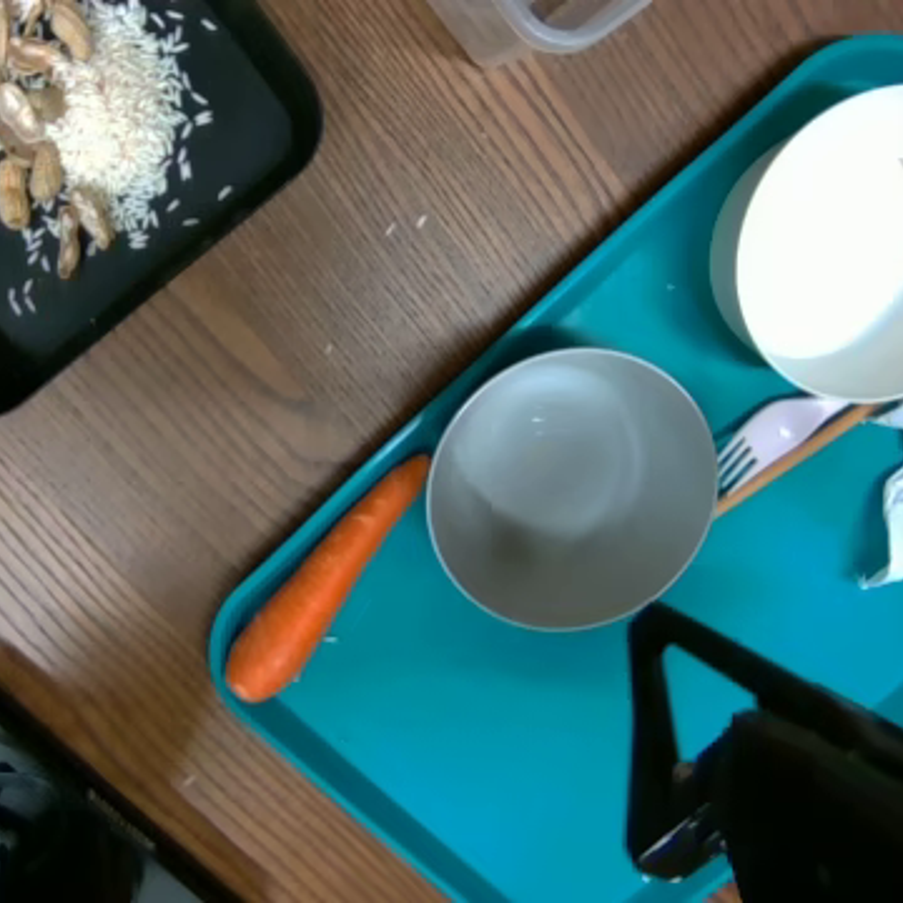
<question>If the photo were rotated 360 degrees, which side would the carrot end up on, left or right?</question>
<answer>Left</answer>
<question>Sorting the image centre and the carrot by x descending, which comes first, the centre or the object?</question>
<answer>The centre</answer>
